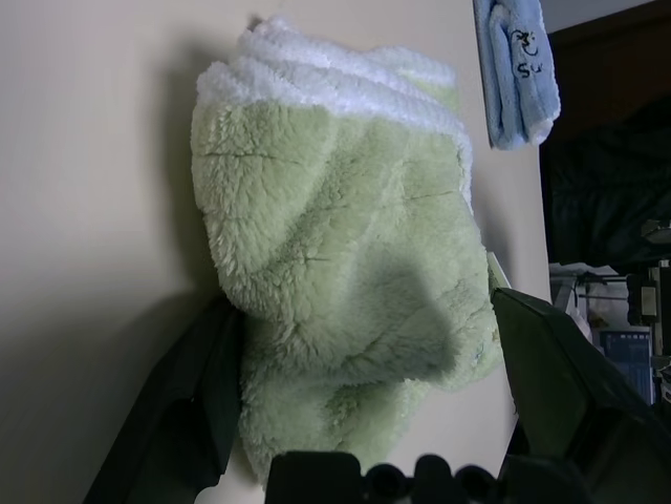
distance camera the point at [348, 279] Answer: From the viewpoint of this photo, the point at [348, 279] is 11.1 cm away.
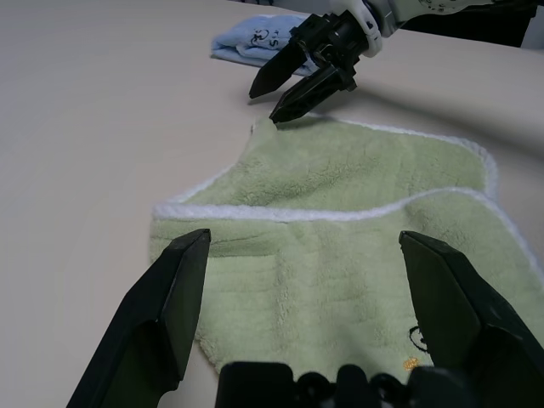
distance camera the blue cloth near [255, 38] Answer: From the viewpoint of this photo, the blue cloth near [255, 38] is 43.5 cm away.
